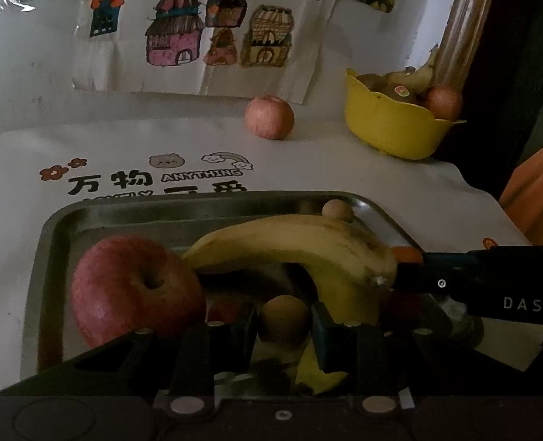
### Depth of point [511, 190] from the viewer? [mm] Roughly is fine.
roughly 611 mm

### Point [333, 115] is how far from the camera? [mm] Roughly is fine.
roughly 588 mm

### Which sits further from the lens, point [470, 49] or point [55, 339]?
point [470, 49]

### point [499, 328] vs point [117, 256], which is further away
point [499, 328]

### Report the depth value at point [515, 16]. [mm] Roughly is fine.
roughly 427 mm

